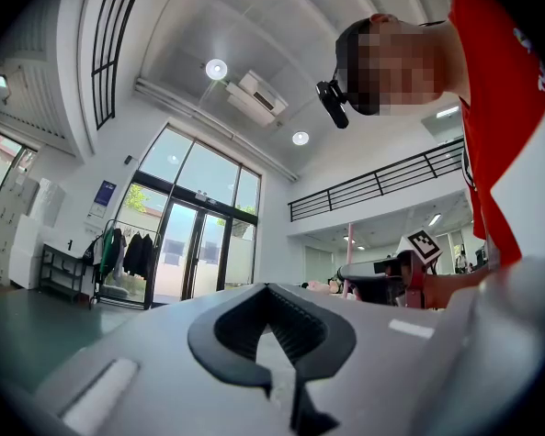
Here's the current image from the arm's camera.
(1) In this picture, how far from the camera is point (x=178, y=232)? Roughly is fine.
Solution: I'd estimate 269 centimetres.
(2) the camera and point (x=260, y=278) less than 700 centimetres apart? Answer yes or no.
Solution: Yes.
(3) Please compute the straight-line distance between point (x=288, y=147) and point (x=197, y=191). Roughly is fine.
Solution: Best guess: 400 centimetres.
